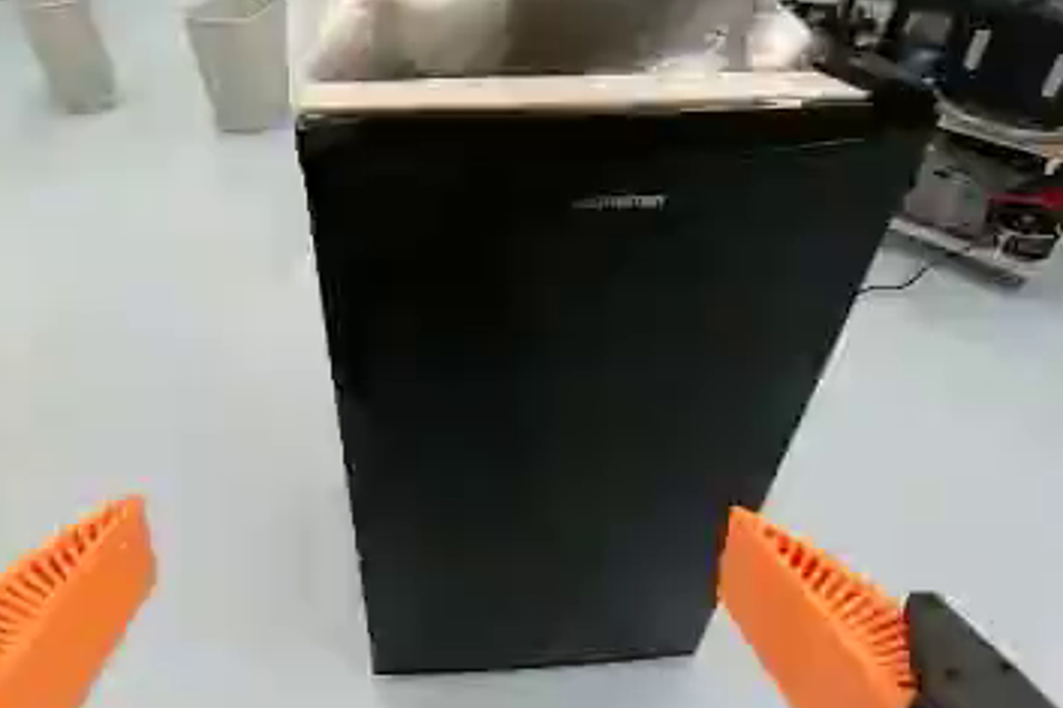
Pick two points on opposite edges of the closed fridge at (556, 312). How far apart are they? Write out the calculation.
Physical span ≈ 45.9 cm
Edge pixels: (325, 340), (866, 276)
Span in the image = sqrt((866 - 325)^2 + (340 - 276)^2) = 545 px
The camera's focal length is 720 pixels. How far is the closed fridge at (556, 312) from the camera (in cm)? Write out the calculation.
Distance from the camera = focal length * physical span / span in the image = 720 * 45.9 / 545 = 60.6 cm
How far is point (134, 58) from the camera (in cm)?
291.6
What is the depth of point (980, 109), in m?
1.557
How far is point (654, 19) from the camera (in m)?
0.693
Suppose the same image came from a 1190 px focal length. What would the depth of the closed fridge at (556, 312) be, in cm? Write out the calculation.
Distance from the camera = focal length * physical span / span in the image = 1190 * 45.9 / 545 = 100.2 cm
